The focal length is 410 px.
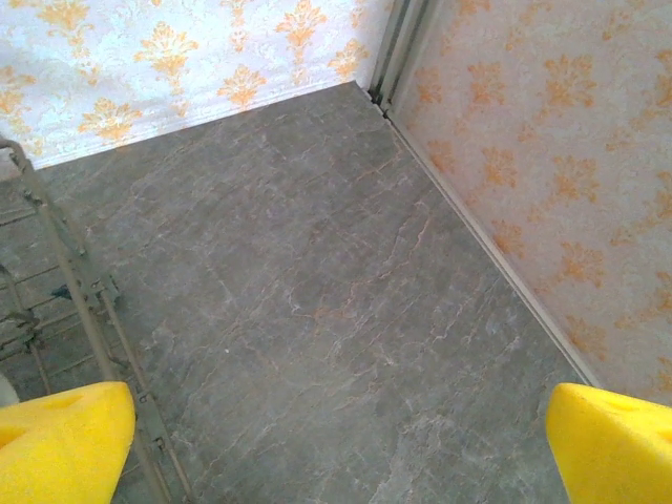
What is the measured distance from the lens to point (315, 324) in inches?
15.29

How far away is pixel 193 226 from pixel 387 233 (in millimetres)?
203

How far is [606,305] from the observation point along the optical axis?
0.430 meters

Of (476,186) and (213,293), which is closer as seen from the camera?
(213,293)

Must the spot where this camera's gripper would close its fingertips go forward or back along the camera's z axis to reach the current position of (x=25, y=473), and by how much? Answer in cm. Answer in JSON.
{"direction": "back", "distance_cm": 3.0}

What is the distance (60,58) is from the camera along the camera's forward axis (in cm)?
33.9

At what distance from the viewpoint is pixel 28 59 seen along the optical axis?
32.7cm

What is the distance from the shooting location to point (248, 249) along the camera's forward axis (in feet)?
1.350

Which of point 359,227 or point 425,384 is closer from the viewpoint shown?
point 425,384

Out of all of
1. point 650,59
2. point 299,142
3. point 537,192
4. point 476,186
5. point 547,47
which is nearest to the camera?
point 650,59

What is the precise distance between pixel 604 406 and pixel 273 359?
0.317m

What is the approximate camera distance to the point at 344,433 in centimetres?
34.9

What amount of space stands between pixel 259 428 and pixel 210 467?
46 millimetres

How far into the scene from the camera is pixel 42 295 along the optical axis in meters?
0.355

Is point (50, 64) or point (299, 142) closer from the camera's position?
point (50, 64)

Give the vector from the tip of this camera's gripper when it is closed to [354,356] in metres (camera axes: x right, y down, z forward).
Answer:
(0.013, 0.065, 0.288)

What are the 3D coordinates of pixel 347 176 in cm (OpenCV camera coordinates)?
(0.8, -8.3, 47.6)

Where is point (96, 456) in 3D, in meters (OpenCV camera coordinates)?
(-0.048, 0.041, 0.080)

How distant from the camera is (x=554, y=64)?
14.90 inches

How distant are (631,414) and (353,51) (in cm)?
51.6

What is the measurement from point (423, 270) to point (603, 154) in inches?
7.81

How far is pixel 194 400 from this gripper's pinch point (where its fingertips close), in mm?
290

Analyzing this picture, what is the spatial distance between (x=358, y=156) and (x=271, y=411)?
0.299 meters

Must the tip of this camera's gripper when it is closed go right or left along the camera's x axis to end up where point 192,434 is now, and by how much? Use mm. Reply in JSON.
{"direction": "left", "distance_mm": 119}

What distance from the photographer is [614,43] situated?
0.331 meters

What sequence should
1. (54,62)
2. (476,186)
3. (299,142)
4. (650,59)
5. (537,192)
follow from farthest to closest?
1. (476,186)
2. (299,142)
3. (537,192)
4. (54,62)
5. (650,59)

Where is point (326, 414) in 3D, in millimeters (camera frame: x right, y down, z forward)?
(-12, 143, 354)
